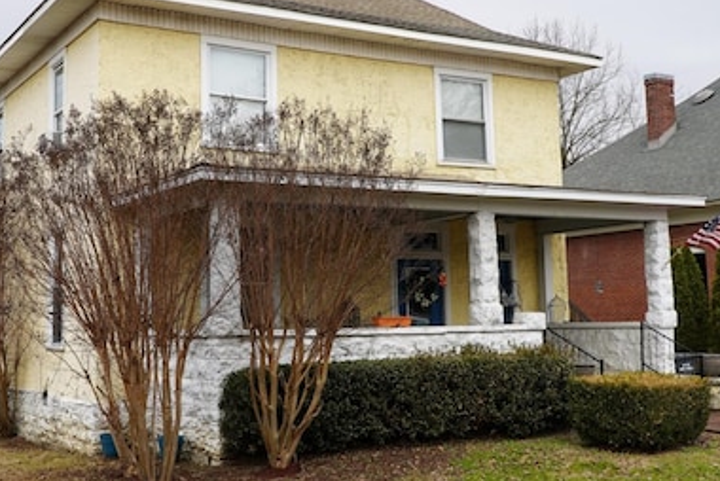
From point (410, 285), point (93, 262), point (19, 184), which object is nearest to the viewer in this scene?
point (93, 262)

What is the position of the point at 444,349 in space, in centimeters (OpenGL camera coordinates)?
(114, -148, -1302)

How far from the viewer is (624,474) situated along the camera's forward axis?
33.1 ft

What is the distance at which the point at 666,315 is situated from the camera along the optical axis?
15.3m

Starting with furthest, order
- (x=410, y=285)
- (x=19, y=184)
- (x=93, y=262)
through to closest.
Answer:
(x=410, y=285) → (x=19, y=184) → (x=93, y=262)

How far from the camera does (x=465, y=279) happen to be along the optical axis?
16.3m

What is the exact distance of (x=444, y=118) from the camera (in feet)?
51.3

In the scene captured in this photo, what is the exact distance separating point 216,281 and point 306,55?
513 centimetres

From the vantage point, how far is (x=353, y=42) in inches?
582

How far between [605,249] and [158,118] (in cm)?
1840

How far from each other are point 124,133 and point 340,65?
616 cm

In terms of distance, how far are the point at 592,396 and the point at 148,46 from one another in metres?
7.41

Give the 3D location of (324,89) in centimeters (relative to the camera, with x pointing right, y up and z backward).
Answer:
(-54, 231, -1445)

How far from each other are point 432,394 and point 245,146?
13.4 ft

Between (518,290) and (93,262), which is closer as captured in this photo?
(93,262)

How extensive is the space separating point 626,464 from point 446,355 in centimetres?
290

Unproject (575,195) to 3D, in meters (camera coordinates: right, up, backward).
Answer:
(3.20, 0.67, -14.41)

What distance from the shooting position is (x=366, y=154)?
10486mm

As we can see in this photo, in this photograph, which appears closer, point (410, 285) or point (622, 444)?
point (622, 444)

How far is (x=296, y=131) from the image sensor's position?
10941mm

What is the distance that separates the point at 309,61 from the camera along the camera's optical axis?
14.4m

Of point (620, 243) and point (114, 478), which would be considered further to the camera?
point (620, 243)

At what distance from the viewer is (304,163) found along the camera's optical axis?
33.5 feet
